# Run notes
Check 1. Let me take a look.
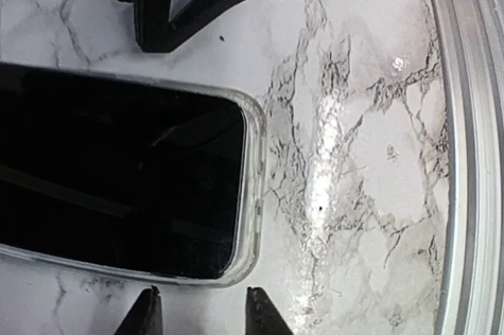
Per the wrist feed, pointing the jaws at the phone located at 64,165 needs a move up.
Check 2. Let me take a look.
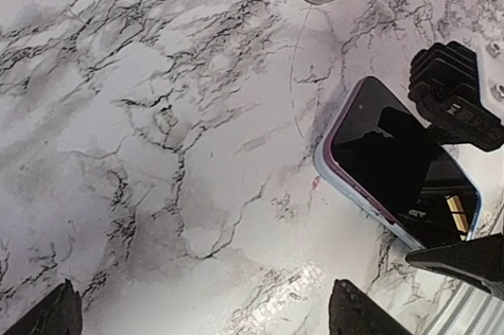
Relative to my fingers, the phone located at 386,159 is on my right.
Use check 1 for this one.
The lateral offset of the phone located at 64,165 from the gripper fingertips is 4.9 centimetres to the left.
